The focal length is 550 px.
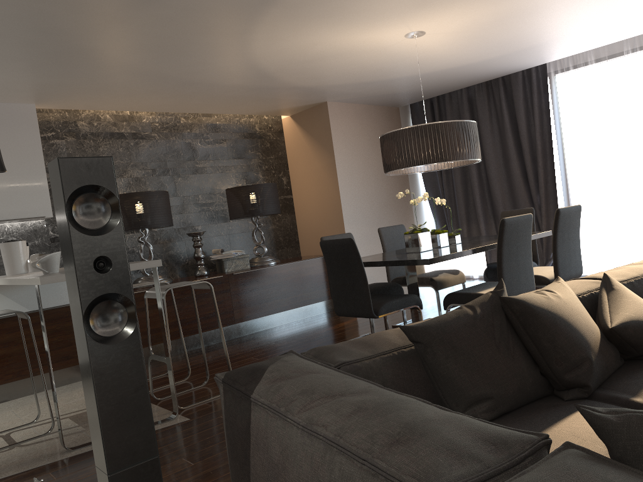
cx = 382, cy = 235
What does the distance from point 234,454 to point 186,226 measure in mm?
5125

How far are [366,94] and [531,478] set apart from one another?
601cm

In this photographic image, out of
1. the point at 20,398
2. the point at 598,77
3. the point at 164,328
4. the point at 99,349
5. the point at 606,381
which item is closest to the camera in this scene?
the point at 99,349

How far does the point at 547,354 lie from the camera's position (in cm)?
180

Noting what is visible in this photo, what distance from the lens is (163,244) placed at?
19.9 ft

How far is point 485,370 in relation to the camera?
67.0 inches

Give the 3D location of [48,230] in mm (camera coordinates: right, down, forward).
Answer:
(-3211, -53, 5307)

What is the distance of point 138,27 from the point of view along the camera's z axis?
3571 mm

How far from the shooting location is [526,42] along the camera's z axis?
5.17 meters

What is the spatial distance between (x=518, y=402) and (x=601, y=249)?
5136mm

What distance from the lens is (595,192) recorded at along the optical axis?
6345 mm

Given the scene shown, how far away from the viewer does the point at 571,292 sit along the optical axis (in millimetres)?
2109

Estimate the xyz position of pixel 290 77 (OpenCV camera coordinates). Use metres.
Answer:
(-0.87, -1.51, 5.27)

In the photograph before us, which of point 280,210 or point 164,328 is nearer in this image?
point 164,328

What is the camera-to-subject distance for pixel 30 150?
16.2 ft

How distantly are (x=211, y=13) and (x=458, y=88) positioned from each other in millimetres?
3910

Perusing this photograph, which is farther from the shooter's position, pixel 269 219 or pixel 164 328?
pixel 269 219

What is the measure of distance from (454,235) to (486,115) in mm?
2847

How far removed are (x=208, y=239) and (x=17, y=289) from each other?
2.17m

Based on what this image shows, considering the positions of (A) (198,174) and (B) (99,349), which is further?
(A) (198,174)

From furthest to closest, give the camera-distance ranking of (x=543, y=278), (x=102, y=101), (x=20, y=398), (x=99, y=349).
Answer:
(x=102, y=101)
(x=20, y=398)
(x=543, y=278)
(x=99, y=349)

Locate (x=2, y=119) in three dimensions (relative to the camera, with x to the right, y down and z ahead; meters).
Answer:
(-3.31, -1.01, 4.81)

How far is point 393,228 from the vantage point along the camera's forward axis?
5.46 m
